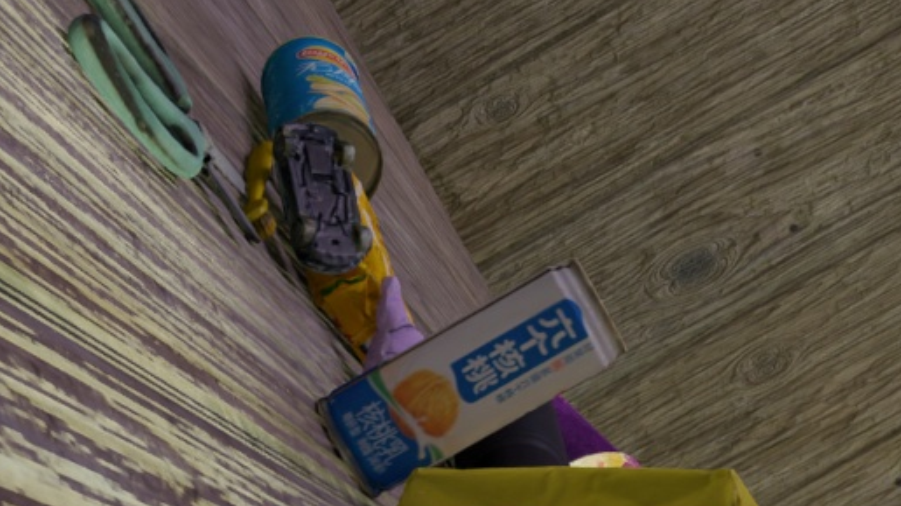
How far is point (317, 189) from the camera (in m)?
0.836
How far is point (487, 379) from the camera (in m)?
0.701
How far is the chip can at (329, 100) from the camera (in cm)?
106.7
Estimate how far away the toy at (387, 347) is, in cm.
88.6
